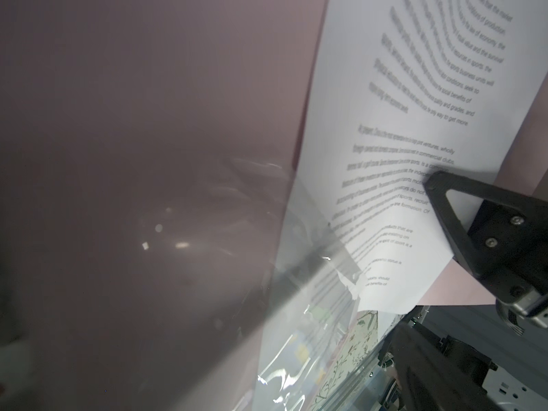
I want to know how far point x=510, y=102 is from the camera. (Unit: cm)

around 15.4 centimetres

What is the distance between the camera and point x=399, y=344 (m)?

around 0.088 metres

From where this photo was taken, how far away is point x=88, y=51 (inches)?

around 2.1 inches

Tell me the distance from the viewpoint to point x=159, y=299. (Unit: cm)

around 8.8 centimetres

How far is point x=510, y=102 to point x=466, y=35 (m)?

around 0.079 metres

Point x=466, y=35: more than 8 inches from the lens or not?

no

